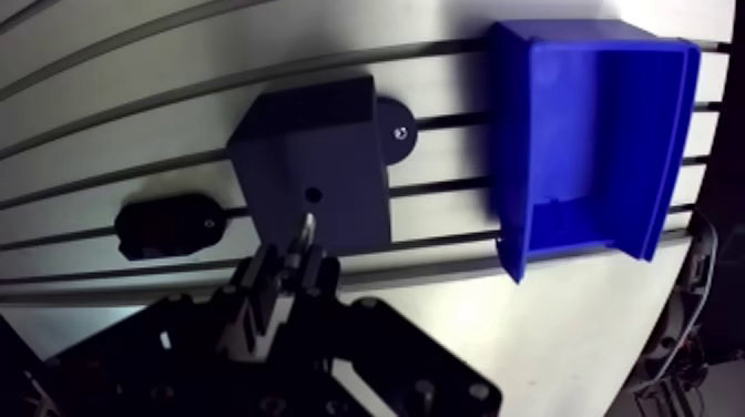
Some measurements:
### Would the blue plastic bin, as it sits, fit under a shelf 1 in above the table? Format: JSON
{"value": false}

